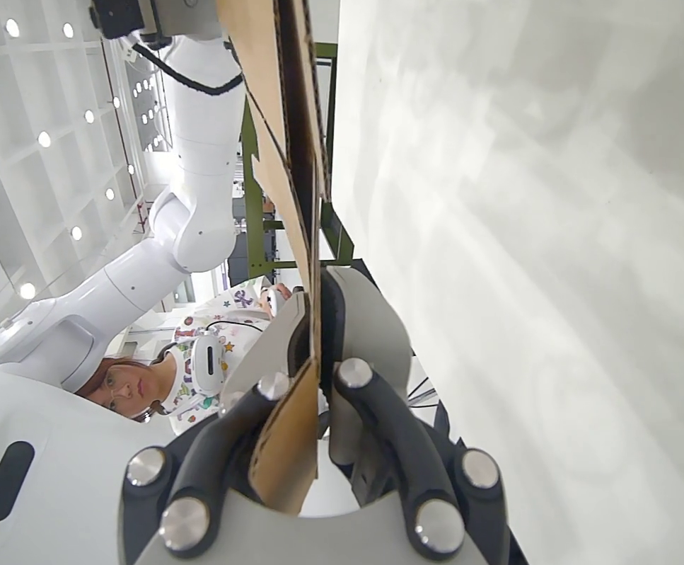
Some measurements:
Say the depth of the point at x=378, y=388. Roughly 3.2 in.
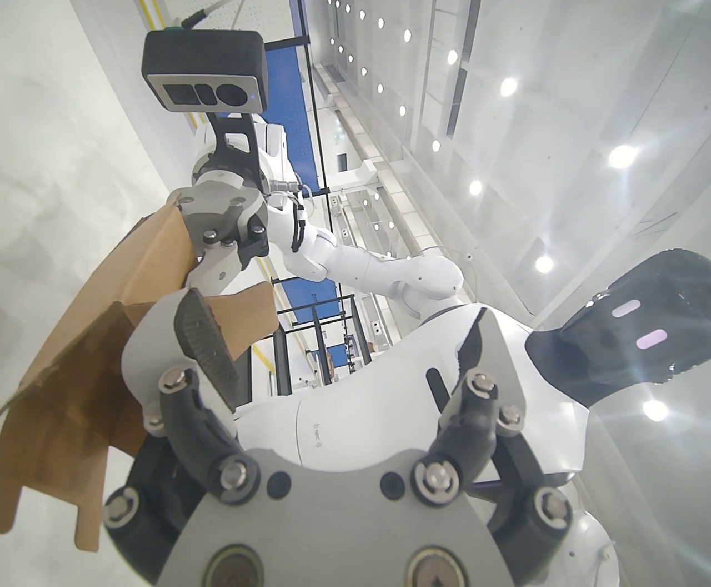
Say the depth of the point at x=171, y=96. Roughly 5.8 in.
